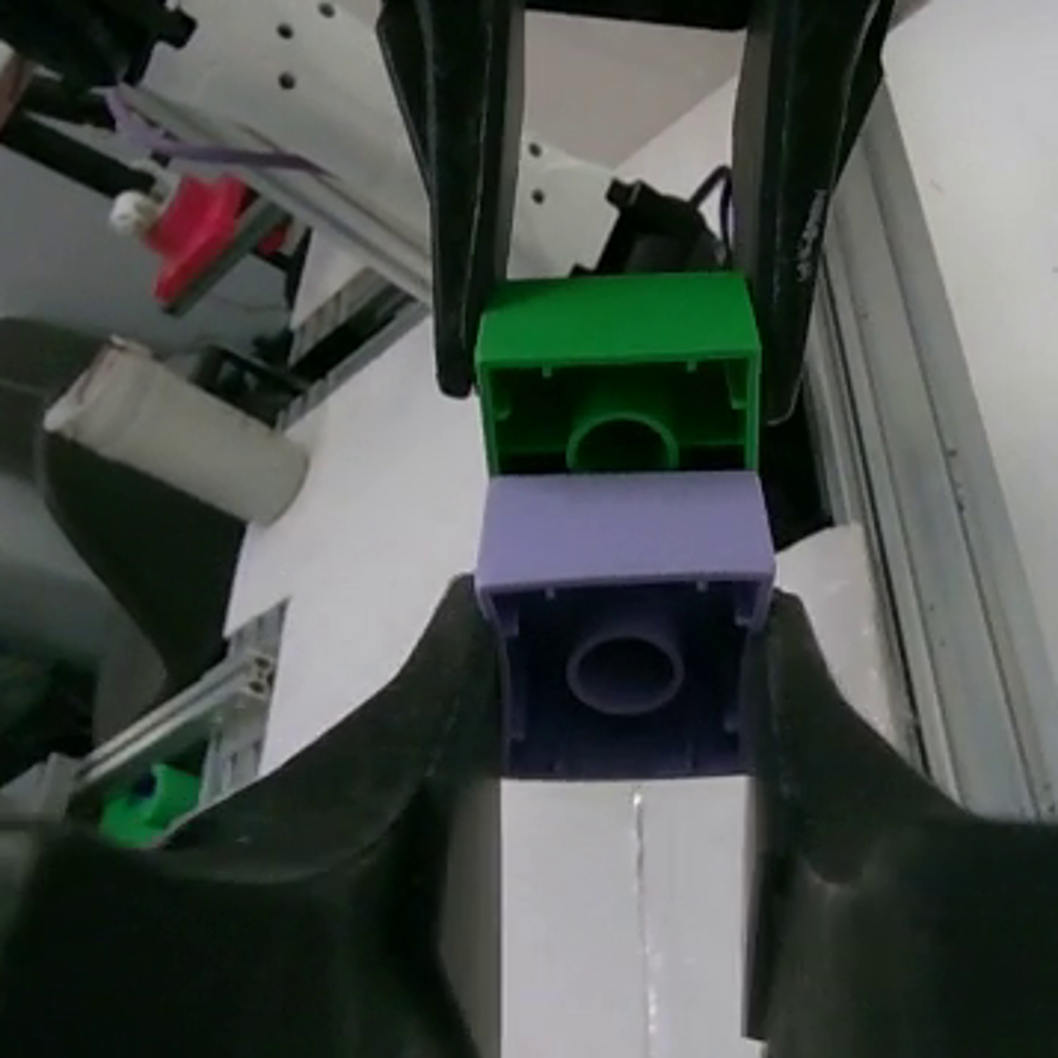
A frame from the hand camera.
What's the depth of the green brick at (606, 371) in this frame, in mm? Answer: Approx. 137 millimetres.
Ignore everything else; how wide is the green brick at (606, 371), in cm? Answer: Approx. 3.2 centimetres.
